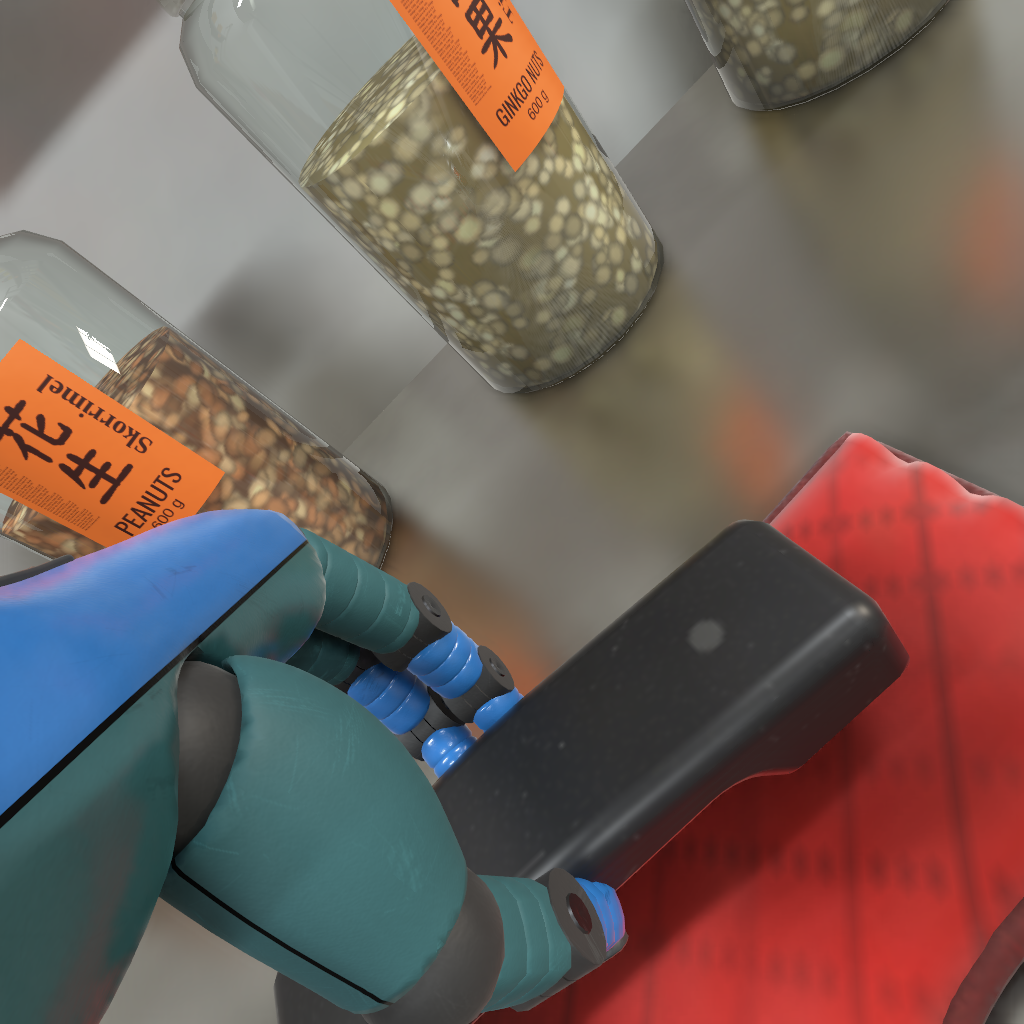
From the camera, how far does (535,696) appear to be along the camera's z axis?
0.554 feet

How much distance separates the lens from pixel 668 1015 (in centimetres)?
16.6

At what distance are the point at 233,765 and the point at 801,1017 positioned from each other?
0.473 ft

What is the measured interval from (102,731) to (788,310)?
1.023 ft

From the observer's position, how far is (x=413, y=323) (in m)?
0.64

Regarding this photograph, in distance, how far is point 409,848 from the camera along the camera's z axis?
0.281 ft

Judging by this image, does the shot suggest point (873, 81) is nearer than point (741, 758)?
No

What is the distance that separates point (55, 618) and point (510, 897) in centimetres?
7.7

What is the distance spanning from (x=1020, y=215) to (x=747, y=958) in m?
0.27

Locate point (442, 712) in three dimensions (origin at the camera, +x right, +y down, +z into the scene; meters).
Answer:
(-0.018, 0.052, 0.181)

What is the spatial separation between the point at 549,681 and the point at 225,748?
0.337 feet

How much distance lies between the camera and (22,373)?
27.5 centimetres

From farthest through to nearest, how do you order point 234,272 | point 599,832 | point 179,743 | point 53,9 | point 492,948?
point 234,272 > point 53,9 > point 599,832 > point 492,948 > point 179,743

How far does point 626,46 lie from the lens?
1.937 feet

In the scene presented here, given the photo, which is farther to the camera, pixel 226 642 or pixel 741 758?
pixel 741 758

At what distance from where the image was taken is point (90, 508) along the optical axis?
0.30 meters

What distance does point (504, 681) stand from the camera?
0.580 ft

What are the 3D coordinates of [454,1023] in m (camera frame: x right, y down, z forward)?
(-0.007, 0.067, 0.091)

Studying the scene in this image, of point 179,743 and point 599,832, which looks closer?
point 179,743

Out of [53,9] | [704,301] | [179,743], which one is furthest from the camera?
[53,9]

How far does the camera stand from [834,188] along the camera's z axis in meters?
0.33

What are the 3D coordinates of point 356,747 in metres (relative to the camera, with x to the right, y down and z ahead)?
(-0.019, 0.029, 0.085)

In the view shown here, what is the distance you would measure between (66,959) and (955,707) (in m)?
0.18
